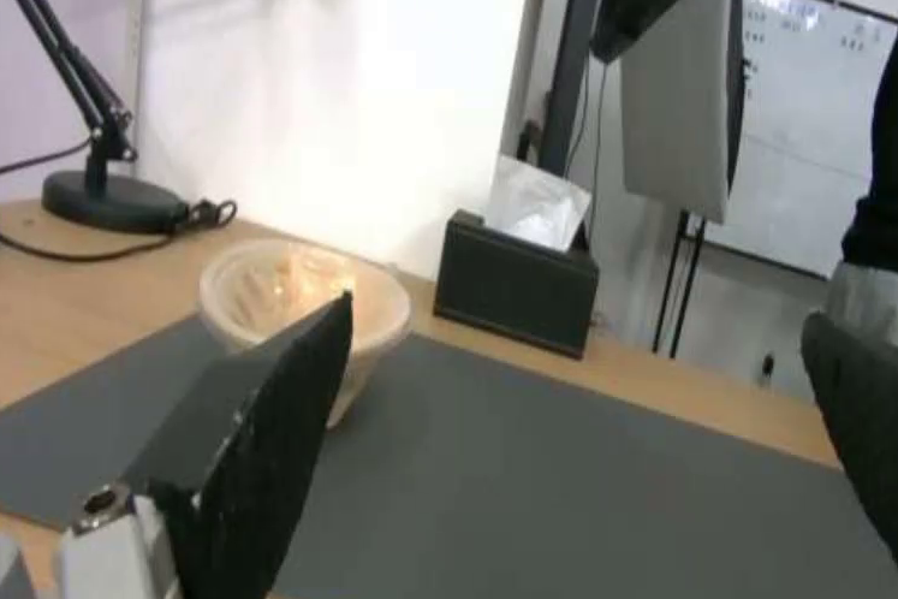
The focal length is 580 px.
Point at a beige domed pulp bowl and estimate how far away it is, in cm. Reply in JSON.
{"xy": [261, 285], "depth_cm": 47.5}
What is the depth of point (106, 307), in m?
0.493
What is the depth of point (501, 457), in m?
0.465
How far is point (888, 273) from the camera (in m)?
1.124
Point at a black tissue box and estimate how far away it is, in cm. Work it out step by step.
Position in the image: (505, 285)
Endpoints: (441, 260), (593, 307)
Apparent size = √((593 − 441)² + (307 − 260)²) = 159 px
Real size ≈ 19.2 cm
Distance = focal length × real size / apparent size = 580 × 19.2 / 159 = 70.0 cm
